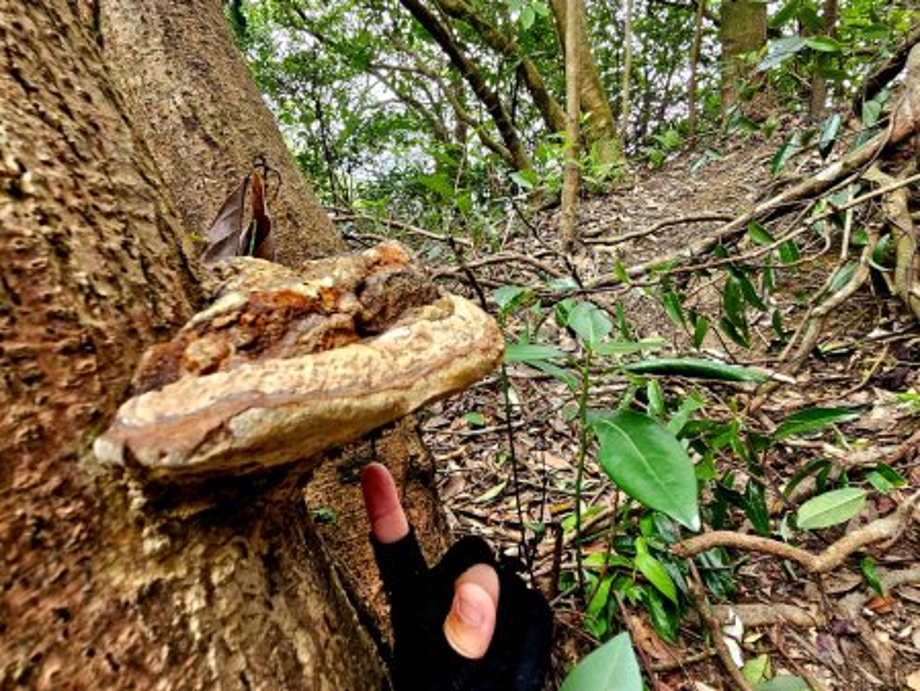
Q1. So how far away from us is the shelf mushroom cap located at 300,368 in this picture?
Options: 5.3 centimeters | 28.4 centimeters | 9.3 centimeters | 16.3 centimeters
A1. 28.4 centimeters

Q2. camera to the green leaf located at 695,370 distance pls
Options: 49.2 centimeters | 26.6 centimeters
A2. 49.2 centimeters

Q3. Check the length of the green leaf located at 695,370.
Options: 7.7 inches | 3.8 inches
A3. 3.8 inches

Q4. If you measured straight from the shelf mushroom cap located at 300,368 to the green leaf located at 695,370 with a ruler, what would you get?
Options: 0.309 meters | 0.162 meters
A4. 0.309 meters

